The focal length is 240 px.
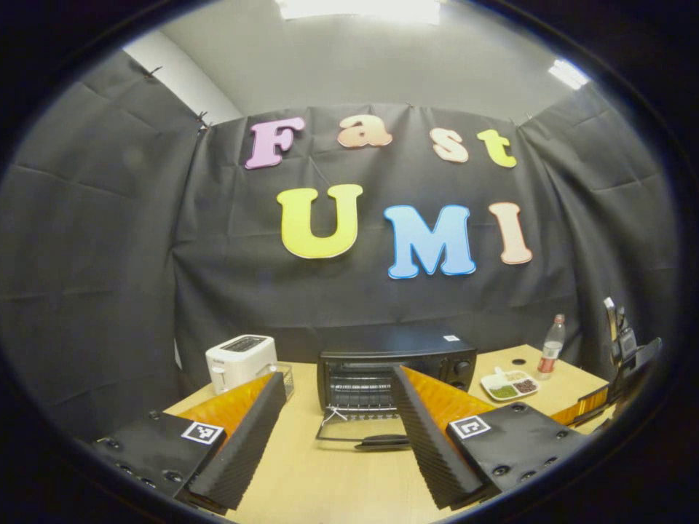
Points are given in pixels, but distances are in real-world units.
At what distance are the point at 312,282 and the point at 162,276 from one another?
629 mm

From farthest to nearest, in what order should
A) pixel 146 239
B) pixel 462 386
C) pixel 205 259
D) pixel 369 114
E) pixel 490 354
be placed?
pixel 369 114, pixel 205 259, pixel 490 354, pixel 146 239, pixel 462 386

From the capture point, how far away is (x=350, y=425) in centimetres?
42.1

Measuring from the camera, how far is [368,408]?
0.46 meters

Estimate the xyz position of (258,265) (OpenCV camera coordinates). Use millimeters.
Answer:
(-359, 14, 875)

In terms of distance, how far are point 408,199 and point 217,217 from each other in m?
0.85

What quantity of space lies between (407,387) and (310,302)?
780 mm

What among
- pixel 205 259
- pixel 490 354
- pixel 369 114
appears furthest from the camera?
pixel 369 114

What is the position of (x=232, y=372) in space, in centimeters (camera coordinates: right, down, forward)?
(-28.3, 31.2, 46.3)

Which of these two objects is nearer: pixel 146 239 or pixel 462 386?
pixel 462 386

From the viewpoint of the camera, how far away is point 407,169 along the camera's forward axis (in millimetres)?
968

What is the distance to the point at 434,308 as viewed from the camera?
2.788 feet

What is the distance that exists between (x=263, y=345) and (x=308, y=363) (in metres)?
0.31

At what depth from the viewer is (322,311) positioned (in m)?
0.86

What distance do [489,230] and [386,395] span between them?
854mm

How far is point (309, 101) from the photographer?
223.2 centimetres

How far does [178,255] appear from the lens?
831mm

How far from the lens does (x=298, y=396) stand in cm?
56.6

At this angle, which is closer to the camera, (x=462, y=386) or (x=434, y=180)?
(x=462, y=386)

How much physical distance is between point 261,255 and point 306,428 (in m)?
0.72

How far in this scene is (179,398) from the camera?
0.62m

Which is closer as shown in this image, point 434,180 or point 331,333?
point 331,333

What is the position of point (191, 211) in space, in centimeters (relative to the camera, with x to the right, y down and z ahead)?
(-73.2, -27.5, 88.1)
